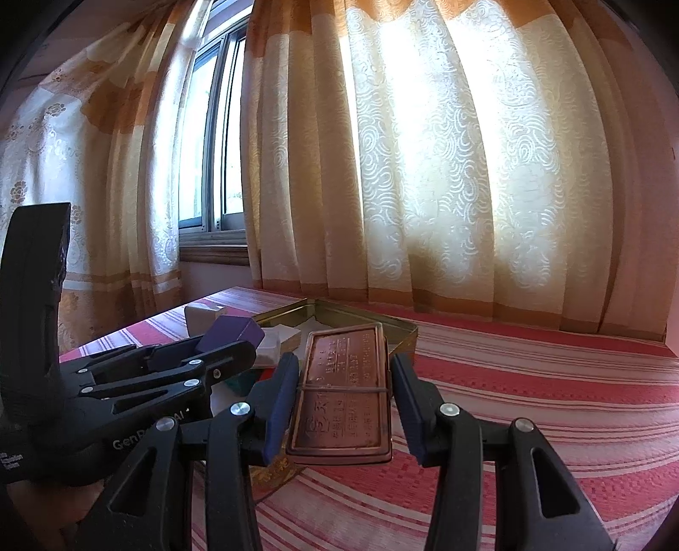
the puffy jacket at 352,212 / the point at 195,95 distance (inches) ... Puffy jacket not found
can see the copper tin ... 1
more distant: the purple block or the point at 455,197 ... point at 455,197
